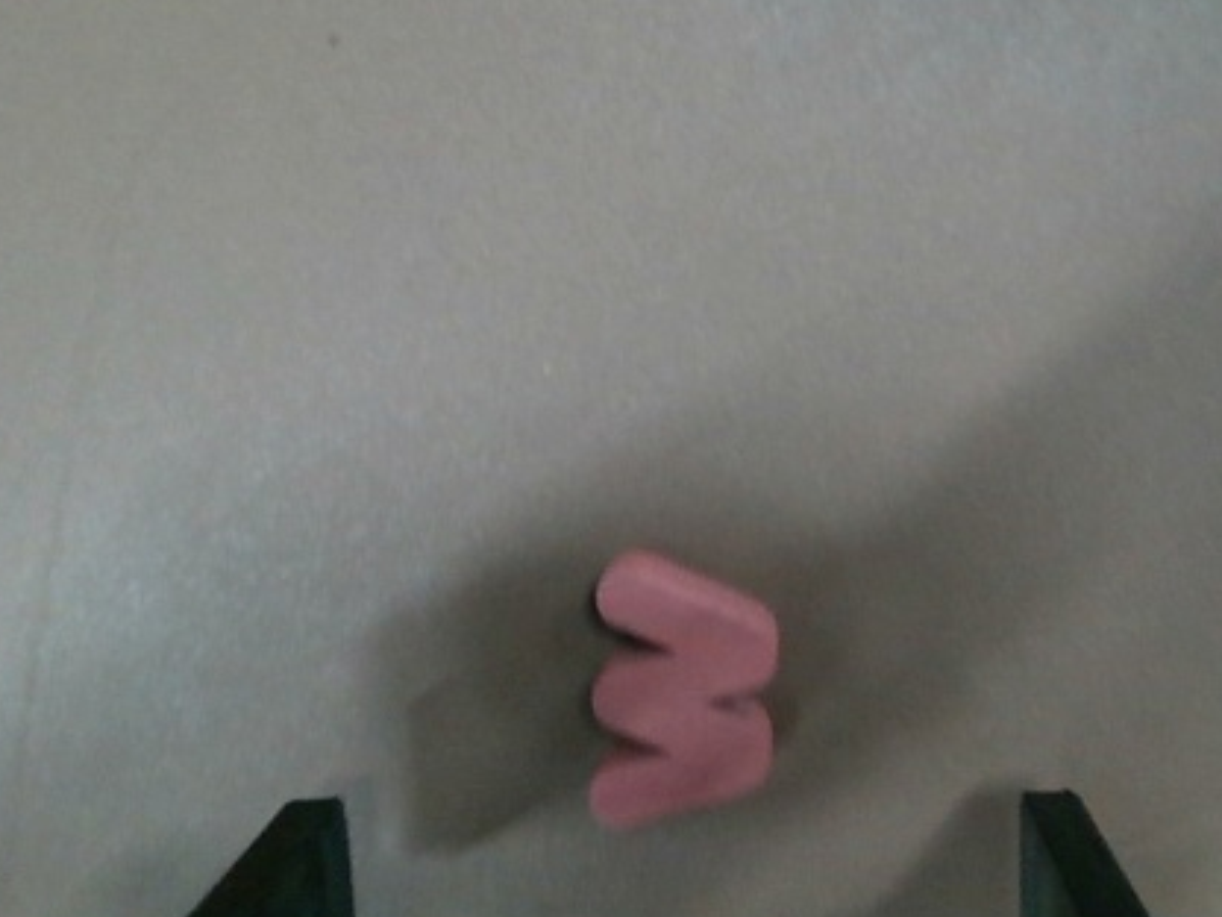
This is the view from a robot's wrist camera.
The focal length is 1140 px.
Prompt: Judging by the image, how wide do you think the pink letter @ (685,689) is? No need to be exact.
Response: 1 inch.

